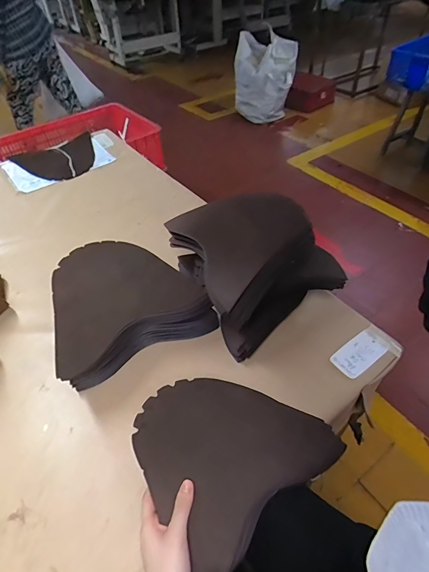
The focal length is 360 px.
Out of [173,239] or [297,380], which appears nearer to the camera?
[297,380]

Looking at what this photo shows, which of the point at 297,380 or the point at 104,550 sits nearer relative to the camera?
the point at 104,550

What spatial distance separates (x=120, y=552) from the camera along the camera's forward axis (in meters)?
0.43

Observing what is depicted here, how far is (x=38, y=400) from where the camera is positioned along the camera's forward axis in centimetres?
57.1

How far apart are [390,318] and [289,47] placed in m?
2.03

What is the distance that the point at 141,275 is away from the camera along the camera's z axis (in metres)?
0.60

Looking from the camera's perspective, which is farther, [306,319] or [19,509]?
[306,319]

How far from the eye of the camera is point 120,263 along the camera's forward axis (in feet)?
1.96

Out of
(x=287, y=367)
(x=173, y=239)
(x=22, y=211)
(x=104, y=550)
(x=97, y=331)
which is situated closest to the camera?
(x=104, y=550)

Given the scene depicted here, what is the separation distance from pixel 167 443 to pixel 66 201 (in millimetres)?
735

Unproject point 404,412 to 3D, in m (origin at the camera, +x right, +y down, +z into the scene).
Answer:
(0.651, 0.434, 1.230)

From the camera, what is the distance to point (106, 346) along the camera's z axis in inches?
21.44

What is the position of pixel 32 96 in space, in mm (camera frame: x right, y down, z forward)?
(-1065, -1104, 2093)

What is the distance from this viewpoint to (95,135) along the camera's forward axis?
118.0 cm

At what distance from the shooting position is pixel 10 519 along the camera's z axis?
18.00 inches

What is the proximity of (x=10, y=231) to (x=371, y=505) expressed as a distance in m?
1.26

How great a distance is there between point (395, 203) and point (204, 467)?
2.13m

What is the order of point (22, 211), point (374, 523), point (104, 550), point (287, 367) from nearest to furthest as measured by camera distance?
point (104, 550), point (287, 367), point (22, 211), point (374, 523)

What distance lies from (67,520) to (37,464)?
3.50 inches

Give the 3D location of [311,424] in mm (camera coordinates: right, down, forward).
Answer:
(133, 190, 493)

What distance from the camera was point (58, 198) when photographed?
0.97 m

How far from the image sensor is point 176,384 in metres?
0.53

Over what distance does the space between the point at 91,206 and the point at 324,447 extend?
78.9 centimetres
